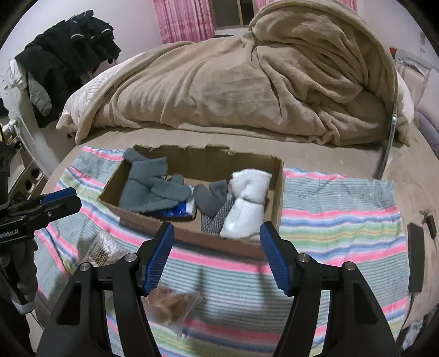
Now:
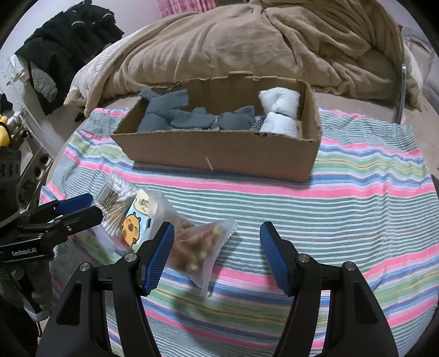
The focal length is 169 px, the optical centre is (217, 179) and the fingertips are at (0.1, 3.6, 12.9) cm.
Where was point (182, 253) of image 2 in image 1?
[161, 310]
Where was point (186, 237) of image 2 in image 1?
[164, 300]
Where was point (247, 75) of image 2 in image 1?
[223, 149]
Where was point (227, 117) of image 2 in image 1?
[201, 192]
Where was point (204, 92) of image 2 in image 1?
[183, 159]
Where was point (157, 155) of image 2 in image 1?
[140, 223]
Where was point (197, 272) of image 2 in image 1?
[173, 325]
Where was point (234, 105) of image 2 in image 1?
[211, 173]
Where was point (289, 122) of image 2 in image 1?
[255, 210]
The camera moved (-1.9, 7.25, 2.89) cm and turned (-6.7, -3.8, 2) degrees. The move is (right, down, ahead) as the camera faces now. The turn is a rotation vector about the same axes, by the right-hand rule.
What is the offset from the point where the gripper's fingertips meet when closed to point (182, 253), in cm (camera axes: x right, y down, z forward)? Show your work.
In image 1: (161, 310)
Lens distortion: too large to triangulate
Estimated depth ≈ 13.2 cm
Right of the camera ≈ -3.0 cm
Down from the camera ≈ 6.3 cm
From the fingertips = (right, down, depth) - fingertips = (-3.0, 6.3, 13.2) - (0.1, 3.6, 12.9) = (-3.1, 2.7, 0.3) cm
Between the fingers? no
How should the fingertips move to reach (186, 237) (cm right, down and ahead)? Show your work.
In image 1: (164, 300)
Lens distortion: too large to triangulate
Estimated depth ≈ 13.5 cm
Right of the camera ≈ -2.6 cm
Down from the camera ≈ 4.9 cm
From the fingertips = (right, down, depth) - fingertips = (-2.6, 4.9, 13.5) - (0.1, 3.6, 12.9) = (-2.7, 1.3, 0.6) cm
Between the fingers? maybe
